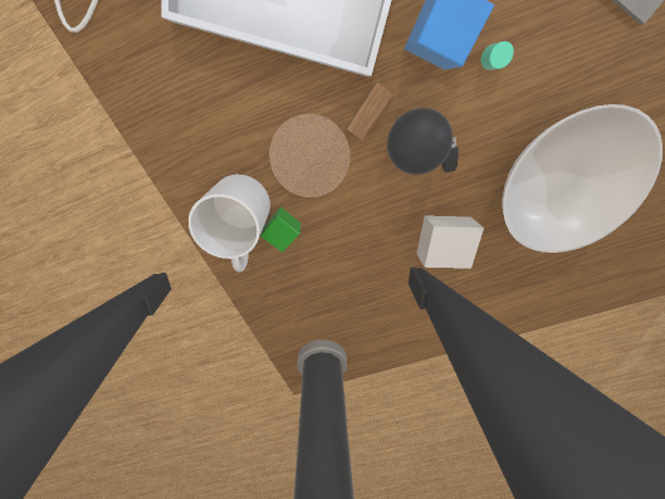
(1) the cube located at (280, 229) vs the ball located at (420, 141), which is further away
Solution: the cube
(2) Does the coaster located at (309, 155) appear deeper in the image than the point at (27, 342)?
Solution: no
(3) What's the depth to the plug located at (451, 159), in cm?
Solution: 38.6 cm
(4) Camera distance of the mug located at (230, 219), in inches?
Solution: 16.4 in
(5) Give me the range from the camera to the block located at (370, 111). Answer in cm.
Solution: 35.4 cm
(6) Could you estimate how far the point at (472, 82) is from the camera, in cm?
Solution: 35.6 cm
